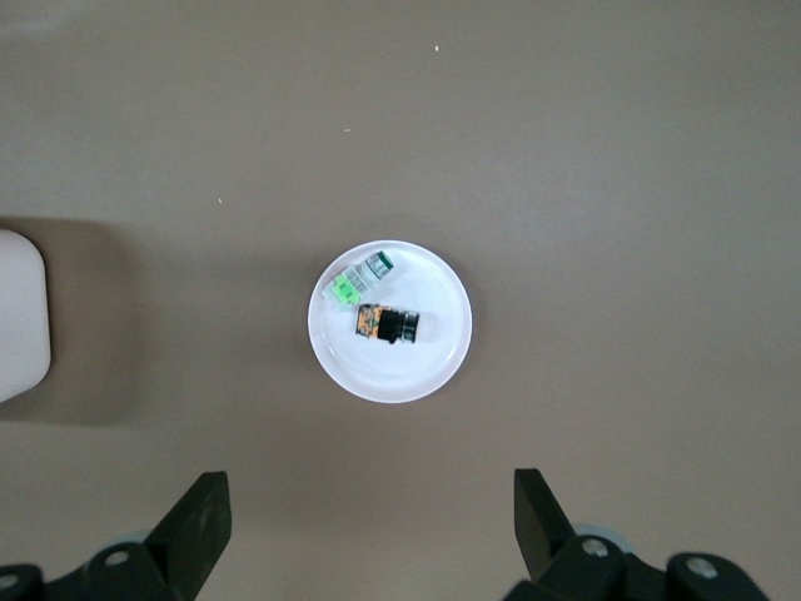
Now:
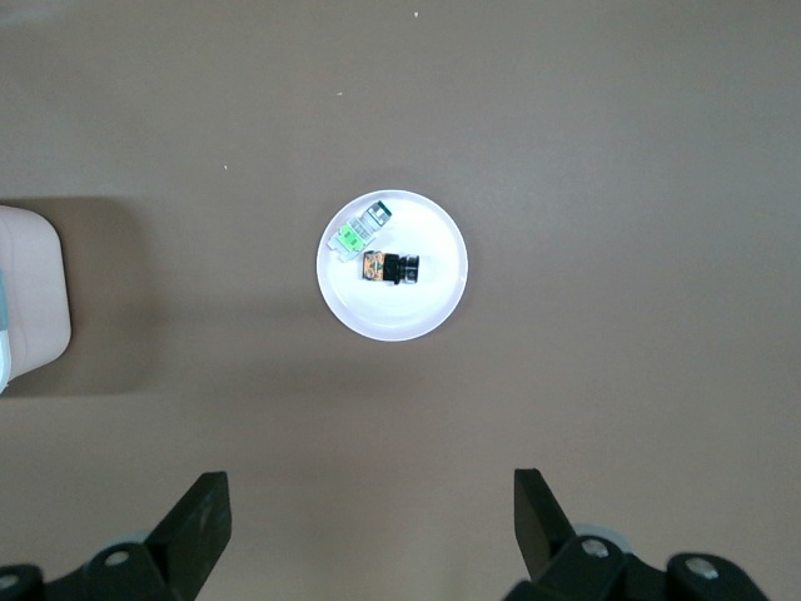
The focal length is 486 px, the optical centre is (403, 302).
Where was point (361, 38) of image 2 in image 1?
[374, 71]
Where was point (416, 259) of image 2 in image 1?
[415, 318]
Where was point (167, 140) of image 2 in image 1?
[160, 167]
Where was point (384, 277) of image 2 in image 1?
[379, 335]
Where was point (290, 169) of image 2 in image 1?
[288, 208]
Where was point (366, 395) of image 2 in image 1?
[351, 454]
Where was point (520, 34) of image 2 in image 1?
[551, 78]
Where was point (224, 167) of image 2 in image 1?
[218, 200]
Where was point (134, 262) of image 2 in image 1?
[119, 292]
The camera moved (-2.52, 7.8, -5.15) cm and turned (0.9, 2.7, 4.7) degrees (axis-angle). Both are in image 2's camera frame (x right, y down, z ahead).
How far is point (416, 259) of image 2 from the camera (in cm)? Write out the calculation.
Same point in image 1: (415, 318)
Lens distortion: small
Without the rotation = (415, 318) rotated by (-0.9, -2.7, -4.7) degrees = (394, 326)
Shift in y = 326 − 259 = 67 px
Pixels from centre = 326 − 302 = 24 px
Depth = (focal length × move down − pixels from centre × move ahead) / shift = (486 × 7.8 − 24 × (-5.15)) / 67 = (3790.8 − (-123.6)) / 67 = 3914.4 / 67 = 58.4 cm
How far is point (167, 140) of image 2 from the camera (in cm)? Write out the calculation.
Same point in image 1: (160, 167)
Lens distortion: small
Without the rotation = (160, 167) rotated by (-0.9, -2.7, -4.7) degrees = (121, 194)
Shift in y = 194 − 140 = 54 px
Pixels from centre = 194 − 302 = -108 px
Depth = (focal length × move down − pixels from centre × move ahead) / shift = (486 × 7.8 − (-108) × (-5.15)) / 54 = (3790.8 − 556.2) / 54 = 3234.6 / 54 = 59.9 cm
